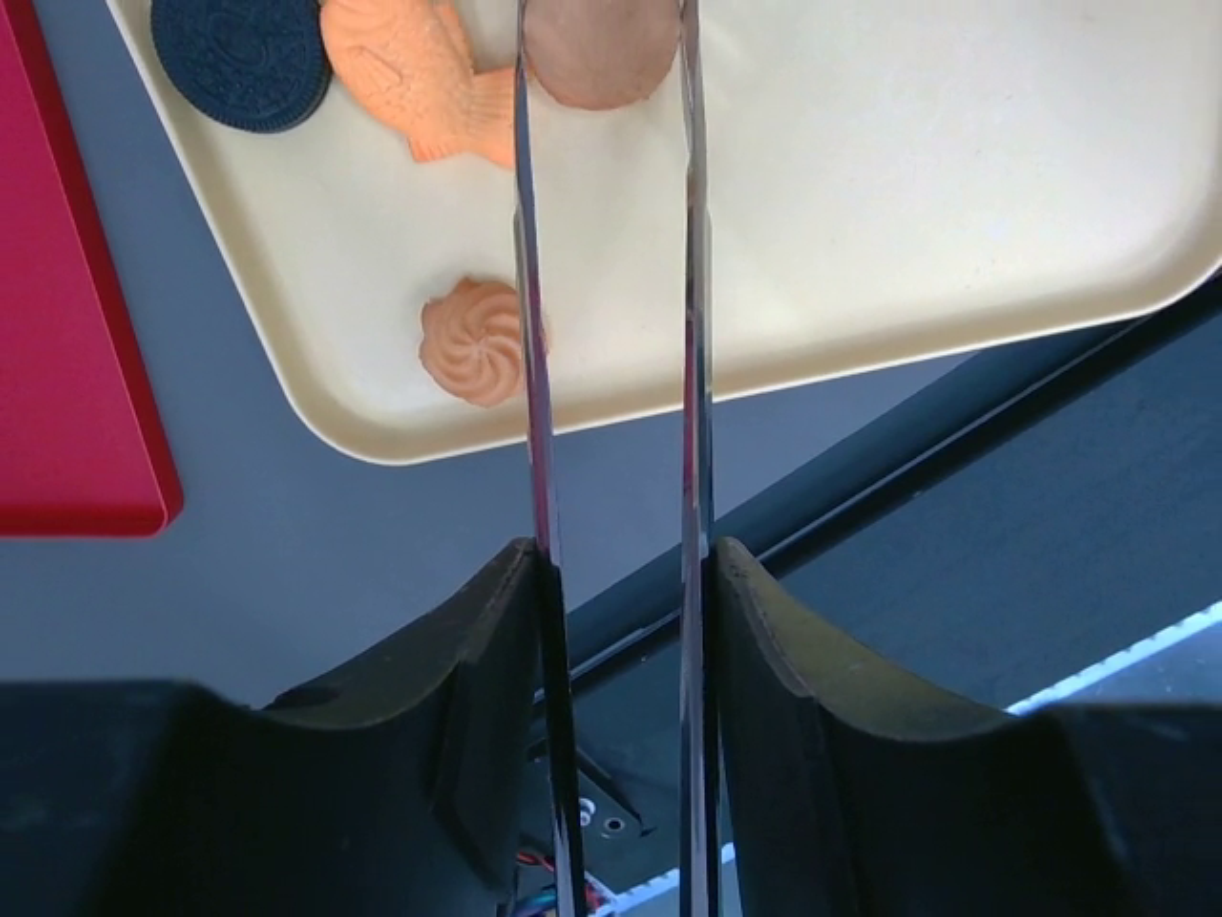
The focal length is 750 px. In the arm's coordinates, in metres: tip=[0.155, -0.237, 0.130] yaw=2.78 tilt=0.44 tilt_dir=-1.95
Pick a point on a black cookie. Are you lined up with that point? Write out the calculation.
Black cookie: pixel (249, 62)
Where the gripper would land: (626, 368)
Error right in the image ≈ -0.104 m
Error up in the image ≈ 0.097 m
Image right, in the arm's axes = (cos(yaw), sin(yaw)) = (cos(2.78), sin(2.78)) = (-0.935, 0.354)
Image up, in the arm's axes = (-sin(yaw), cos(yaw)) = (-0.354, -0.935)
Move = error right * image right + error up * image up = -0.104 * (-0.935, 0.354) + 0.097 * (-0.354, -0.935) = (0.063, -0.128) m
Goal = tip + move = (0.155, -0.237) + (0.063, -0.128) = (0.218, -0.365) m
Length of the move = sqrt(0.063^2 + (-0.128)^2) = 0.143 m
Lined up (within 0.02 m)? 0.143 >= 0.02, so no
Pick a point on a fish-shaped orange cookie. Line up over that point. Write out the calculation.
Fish-shaped orange cookie: pixel (401, 52)
Where the gripper would land: (626, 368)
Error right in the image ≈ -0.059 m
Error up in the image ≈ 0.097 m
Image right, in the arm's axes = (cos(yaw), sin(yaw)) = (cos(2.78), sin(2.78)) = (-0.935, 0.354)
Image up, in the arm's axes = (-sin(yaw), cos(yaw)) = (-0.354, -0.935)
Move = error right * image right + error up * image up = -0.059 * (-0.935, 0.354) + 0.097 * (-0.354, -0.935) = (0.021, -0.112) m
Goal = tip + move = (0.155, -0.237) + (0.021, -0.112) = (0.176, -0.349) m
Length of the move = sqrt(0.021^2 + (-0.112)^2) = 0.114 m
Lined up before moving (within 0.02 m)? 0.114 >= 0.02, so no
